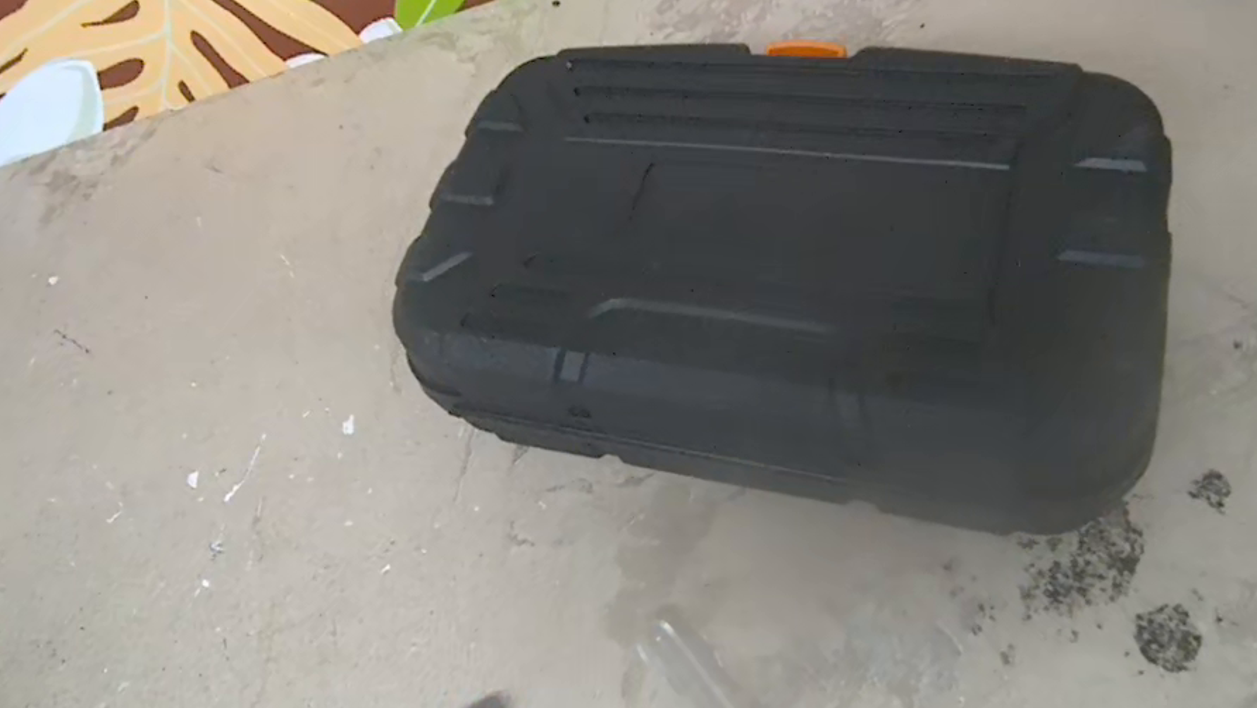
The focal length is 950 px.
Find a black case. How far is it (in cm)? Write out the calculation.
Location: (789, 292)
Edges: (421, 229), (1168, 313)
Apparent span = √((1168 − 421)² + (313 − 229)²) = 752 px
Physical span ≈ 24.0 cm
Distance from the camera = focal length × physical span ÷ apparent span = 950 × 24.0 ÷ 752 = 30.3 cm
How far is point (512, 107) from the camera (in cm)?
35.7
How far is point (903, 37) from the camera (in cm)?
42.0
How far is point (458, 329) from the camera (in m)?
0.316
